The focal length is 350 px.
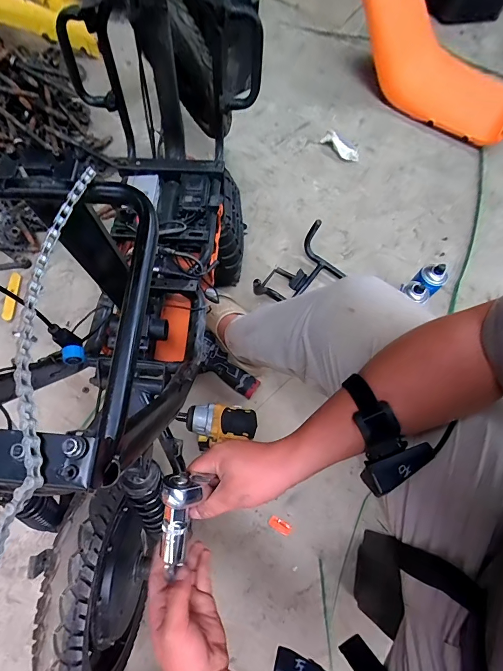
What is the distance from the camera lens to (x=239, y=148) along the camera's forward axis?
3.732 feet

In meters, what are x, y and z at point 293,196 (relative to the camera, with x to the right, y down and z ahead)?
(0.114, -0.399, 1.130)

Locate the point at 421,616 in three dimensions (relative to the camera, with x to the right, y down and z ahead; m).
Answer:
(0.189, 0.316, 0.369)

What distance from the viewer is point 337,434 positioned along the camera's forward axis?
13.94 inches

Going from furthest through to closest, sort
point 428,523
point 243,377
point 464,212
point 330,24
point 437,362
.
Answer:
point 330,24 → point 464,212 → point 243,377 → point 428,523 → point 437,362

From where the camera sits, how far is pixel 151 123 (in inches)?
29.30

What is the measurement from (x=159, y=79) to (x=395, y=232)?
75.5cm

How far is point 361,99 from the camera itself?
1.200m

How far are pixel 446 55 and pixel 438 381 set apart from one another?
1.284 metres

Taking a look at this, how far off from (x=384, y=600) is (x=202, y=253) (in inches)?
29.59

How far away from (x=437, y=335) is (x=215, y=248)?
0.521m

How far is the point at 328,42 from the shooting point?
1.259 meters

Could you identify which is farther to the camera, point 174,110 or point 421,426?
point 174,110

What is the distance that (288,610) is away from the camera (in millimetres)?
675

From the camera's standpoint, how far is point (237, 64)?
108.6cm

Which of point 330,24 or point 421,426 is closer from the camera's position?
point 421,426

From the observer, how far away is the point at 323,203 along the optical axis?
3.711 feet

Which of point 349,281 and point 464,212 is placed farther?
point 464,212

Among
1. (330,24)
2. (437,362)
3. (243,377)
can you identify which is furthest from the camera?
(330,24)

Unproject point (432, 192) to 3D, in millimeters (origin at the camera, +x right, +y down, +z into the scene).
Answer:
(516, -398, 1144)

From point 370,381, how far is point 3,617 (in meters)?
0.851

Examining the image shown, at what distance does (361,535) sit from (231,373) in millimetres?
478

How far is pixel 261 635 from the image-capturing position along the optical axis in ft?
2.115
